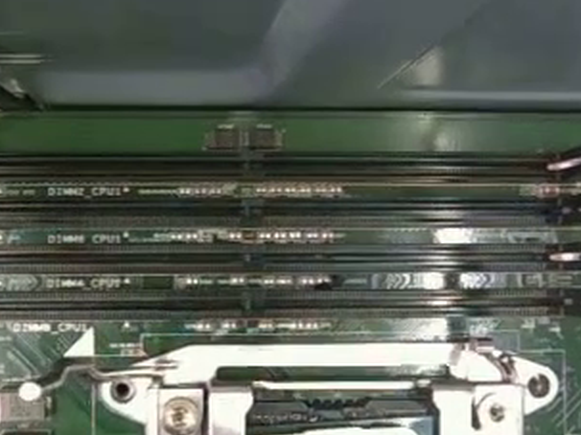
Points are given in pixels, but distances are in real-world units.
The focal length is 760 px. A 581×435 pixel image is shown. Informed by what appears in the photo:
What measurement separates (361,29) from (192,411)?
85 mm

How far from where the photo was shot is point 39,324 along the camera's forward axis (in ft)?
0.528

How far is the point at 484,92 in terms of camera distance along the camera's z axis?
0.177 m

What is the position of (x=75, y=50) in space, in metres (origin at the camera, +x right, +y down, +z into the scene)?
(-0.041, -0.032, 0.142)

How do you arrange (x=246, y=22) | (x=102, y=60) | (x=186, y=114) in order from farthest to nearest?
(x=186, y=114), (x=102, y=60), (x=246, y=22)

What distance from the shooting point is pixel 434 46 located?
0.143 meters

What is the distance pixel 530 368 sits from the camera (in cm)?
18.1

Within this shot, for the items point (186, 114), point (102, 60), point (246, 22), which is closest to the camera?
point (246, 22)

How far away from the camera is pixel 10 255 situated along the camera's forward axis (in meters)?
0.159

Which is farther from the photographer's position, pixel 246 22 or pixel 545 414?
pixel 545 414

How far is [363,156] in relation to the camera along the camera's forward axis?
177mm

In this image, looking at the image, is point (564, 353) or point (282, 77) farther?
point (564, 353)

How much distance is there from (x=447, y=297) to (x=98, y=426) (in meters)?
0.083

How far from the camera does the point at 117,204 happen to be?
16.5 cm

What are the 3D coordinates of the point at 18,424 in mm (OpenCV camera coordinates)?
(-59, 45, 157)

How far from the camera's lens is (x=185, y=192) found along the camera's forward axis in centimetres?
16.9

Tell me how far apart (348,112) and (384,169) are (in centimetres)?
1.5

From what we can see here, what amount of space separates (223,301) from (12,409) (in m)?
0.051

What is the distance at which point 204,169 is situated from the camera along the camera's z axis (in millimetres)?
170

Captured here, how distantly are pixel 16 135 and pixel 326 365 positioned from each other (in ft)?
0.281

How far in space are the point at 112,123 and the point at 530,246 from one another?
0.098 meters

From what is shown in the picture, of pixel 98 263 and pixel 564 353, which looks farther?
pixel 564 353

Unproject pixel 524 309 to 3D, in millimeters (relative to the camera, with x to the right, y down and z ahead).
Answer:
(52, 21, 181)
